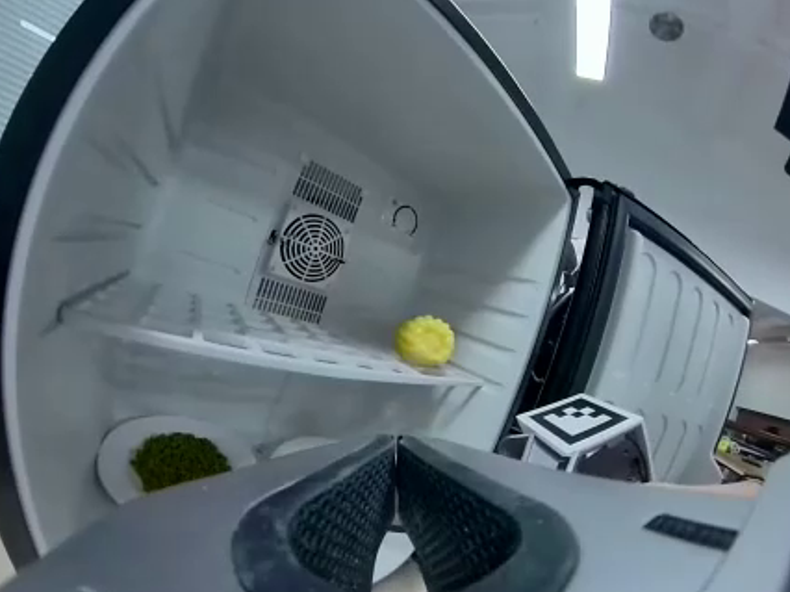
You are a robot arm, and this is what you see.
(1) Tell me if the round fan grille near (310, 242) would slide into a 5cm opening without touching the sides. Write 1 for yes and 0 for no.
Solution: 0
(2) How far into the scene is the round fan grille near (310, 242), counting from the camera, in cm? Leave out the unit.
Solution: 31.7
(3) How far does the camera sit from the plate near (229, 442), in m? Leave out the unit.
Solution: 0.267
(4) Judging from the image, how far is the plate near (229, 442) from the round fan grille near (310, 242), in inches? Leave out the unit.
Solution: 9.8
